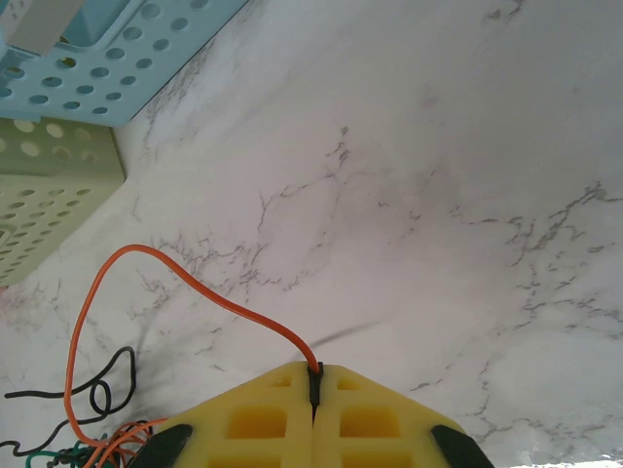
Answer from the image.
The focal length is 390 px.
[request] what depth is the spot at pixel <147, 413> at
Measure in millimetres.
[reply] 254 mm
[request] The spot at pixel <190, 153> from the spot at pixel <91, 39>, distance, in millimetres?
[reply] 70 mm
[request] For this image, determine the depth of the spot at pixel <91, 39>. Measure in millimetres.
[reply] 163 mm
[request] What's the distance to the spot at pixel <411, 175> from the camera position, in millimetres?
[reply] 150 mm
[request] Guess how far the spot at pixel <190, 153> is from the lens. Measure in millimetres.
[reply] 216 mm
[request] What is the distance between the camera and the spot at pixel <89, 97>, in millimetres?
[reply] 198 mm
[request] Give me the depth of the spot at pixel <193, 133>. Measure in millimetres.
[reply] 213 mm
